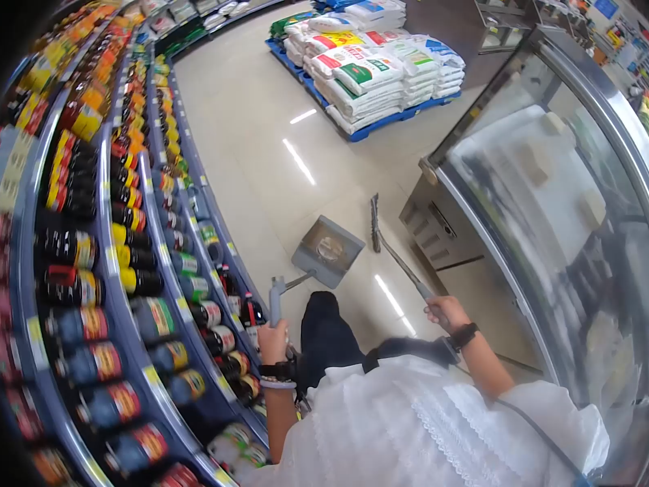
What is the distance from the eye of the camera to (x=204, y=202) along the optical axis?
1409 mm

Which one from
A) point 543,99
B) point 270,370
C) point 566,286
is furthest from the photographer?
point 543,99

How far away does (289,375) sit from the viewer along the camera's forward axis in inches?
16.78

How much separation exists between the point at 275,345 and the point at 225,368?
1.700 ft

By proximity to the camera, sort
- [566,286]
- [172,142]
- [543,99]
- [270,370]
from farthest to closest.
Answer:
[172,142], [543,99], [566,286], [270,370]

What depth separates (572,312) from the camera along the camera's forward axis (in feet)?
1.64

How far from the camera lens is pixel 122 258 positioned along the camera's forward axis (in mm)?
601

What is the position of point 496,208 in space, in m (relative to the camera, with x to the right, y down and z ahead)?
(0.505, -0.109, 0.607)

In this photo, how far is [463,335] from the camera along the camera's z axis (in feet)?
1.35

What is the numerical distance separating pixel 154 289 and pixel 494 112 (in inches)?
56.20

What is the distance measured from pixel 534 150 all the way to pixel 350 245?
0.93 meters

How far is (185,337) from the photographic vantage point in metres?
0.70

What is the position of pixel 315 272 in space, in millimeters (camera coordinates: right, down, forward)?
(-43, 135, 1167)

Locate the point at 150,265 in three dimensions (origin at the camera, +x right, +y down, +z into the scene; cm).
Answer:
(-62.2, 7.0, 72.7)

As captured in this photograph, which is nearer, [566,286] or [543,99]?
[566,286]

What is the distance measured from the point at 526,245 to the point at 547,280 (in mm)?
142

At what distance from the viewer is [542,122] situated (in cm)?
55.4

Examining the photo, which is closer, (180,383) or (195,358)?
(180,383)

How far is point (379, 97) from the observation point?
128.5 cm

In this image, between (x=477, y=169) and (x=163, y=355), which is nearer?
(x=163, y=355)

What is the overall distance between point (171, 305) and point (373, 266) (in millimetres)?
1086

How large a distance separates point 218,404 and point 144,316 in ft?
1.17

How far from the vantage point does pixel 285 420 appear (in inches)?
14.66
